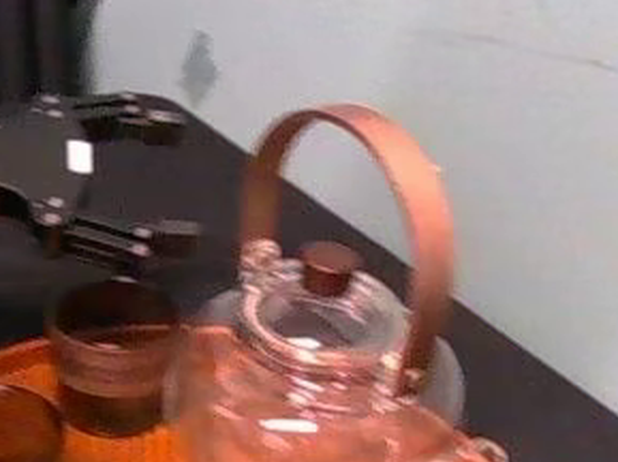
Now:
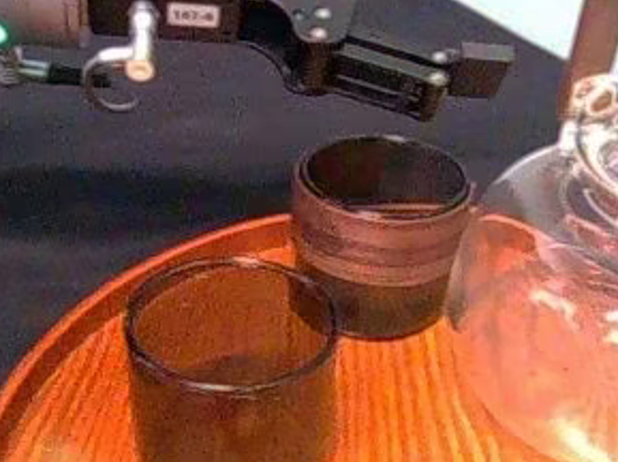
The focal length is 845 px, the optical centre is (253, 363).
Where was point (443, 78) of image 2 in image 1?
[145, 248]
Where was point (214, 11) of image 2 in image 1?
out of view
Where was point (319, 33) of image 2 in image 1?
[53, 217]
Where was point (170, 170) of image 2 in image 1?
out of view
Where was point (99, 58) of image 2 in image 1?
out of view
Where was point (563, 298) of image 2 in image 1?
[232, 407]
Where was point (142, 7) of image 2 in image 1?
out of view
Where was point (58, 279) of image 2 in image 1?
out of view
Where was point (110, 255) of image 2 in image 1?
out of view
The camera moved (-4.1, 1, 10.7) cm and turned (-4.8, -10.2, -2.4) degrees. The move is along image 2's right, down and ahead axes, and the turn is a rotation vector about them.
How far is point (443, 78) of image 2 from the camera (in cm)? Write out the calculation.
In image 1: (145, 248)
Lens distortion: small
Without the rotation = (145, 248) rotated by (4.8, 10.2, 2.4) degrees = (302, 174)
Shift in x = 302 − 443 = -141 px
Pixels from centre = 302 − 253 = 49 px
Depth = (focal length × move right − pixels from centre × move ahead) / shift = (845 × (-4.1) − 49 × 10.7) / (-141) = (-3464.5 − 524.3) / (-141) = -3988.8 / (-141) = 28.3 cm
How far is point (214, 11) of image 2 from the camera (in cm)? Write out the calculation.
In image 1: out of view, so can't triangulate
Estimated depth ≈ 30.6 cm
